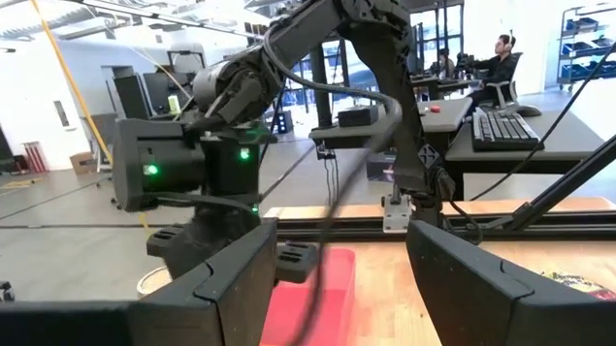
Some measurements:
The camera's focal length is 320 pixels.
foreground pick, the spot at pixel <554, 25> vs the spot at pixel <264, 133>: The spot at pixel <264, 133>
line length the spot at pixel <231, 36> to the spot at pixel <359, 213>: 475.6 centimeters
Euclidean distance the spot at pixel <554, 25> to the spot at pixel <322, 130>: 491.3 centimeters
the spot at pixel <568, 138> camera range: 80.3 centimeters
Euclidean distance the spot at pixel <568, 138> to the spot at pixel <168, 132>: 96.1 centimeters
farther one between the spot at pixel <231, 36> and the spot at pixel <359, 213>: The spot at pixel <231, 36>
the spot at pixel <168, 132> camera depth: 27.4 centimeters
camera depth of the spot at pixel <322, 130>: 108.4 centimeters
